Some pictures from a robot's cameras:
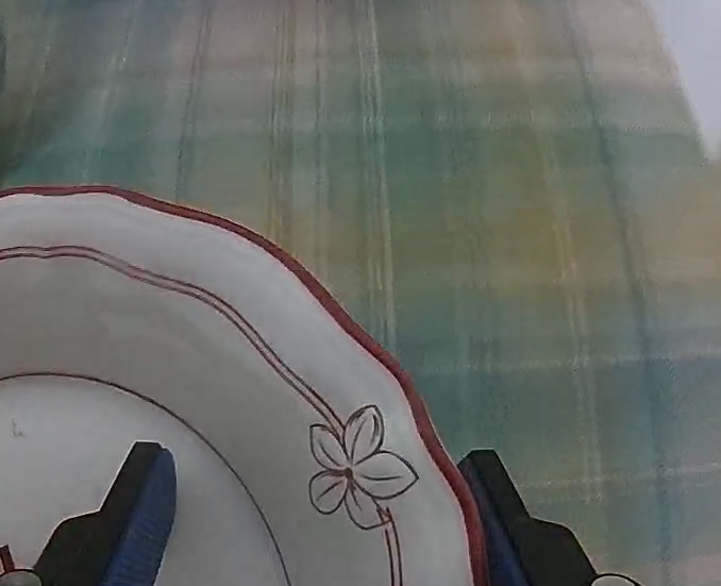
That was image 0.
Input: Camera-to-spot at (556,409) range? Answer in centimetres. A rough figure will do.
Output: 16 centimetres
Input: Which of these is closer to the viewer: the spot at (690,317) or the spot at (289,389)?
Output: the spot at (289,389)
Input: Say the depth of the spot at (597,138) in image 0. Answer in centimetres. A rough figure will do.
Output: 19 centimetres
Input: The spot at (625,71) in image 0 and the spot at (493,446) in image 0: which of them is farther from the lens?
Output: the spot at (625,71) in image 0
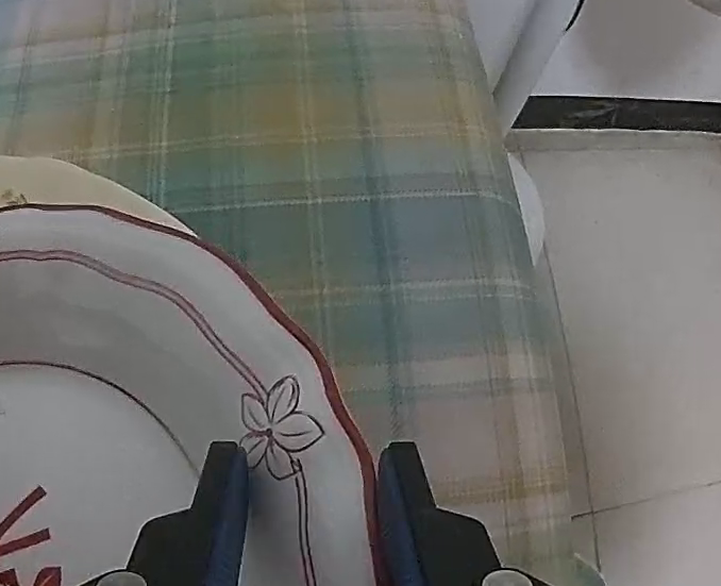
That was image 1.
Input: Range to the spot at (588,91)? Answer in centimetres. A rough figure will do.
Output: 99 centimetres
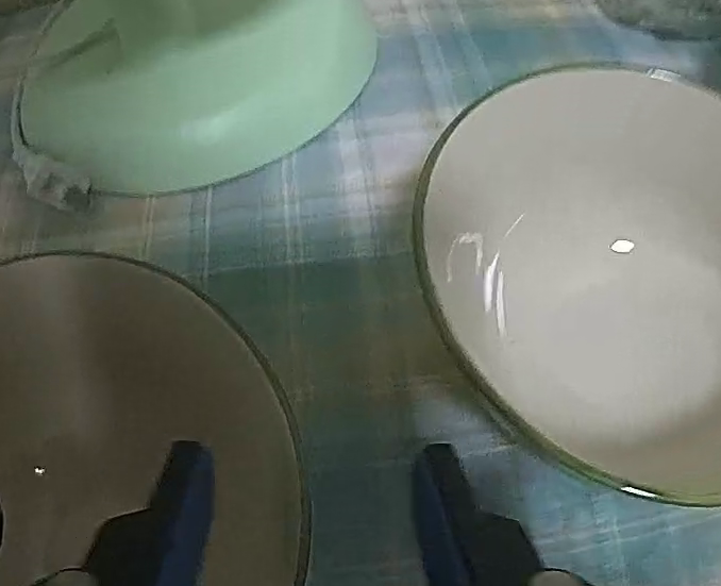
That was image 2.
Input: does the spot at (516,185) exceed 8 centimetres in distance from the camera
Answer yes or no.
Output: yes
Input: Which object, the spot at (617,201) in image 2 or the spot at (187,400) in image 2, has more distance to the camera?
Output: the spot at (617,201) in image 2
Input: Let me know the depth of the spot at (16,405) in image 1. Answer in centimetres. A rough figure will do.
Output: 14 centimetres
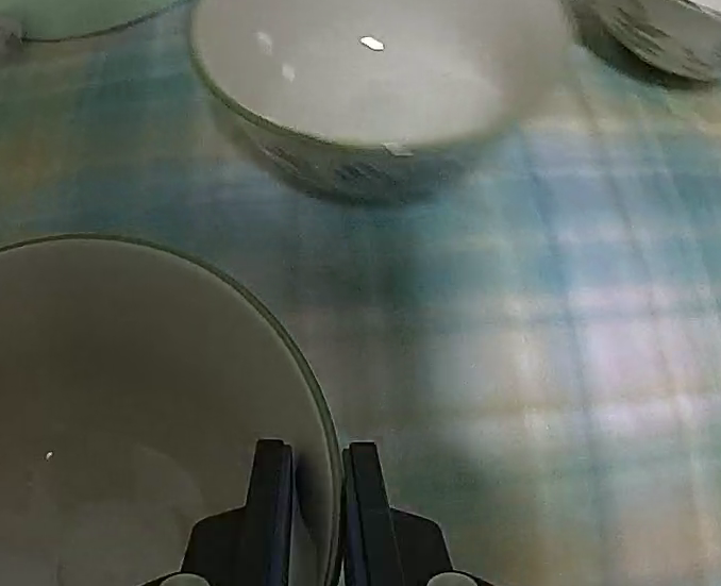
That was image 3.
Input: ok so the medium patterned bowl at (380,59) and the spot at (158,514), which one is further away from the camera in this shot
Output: the medium patterned bowl at (380,59)
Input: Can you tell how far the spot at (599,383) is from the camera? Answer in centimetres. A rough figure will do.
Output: 21 centimetres
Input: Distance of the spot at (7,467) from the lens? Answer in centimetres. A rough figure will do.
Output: 14 centimetres
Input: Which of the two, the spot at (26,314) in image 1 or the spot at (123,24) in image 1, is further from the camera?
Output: the spot at (123,24) in image 1
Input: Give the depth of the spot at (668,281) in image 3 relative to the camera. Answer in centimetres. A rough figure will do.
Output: 23 centimetres
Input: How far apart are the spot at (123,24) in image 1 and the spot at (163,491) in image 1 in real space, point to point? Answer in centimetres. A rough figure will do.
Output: 18 centimetres
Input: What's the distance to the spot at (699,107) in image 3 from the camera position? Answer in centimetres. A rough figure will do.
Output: 27 centimetres
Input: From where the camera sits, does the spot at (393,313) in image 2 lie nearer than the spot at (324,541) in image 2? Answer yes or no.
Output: no
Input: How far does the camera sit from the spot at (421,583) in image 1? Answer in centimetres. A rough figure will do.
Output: 8 centimetres
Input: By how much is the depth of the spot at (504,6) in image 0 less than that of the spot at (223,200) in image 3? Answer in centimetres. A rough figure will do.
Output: 4 centimetres
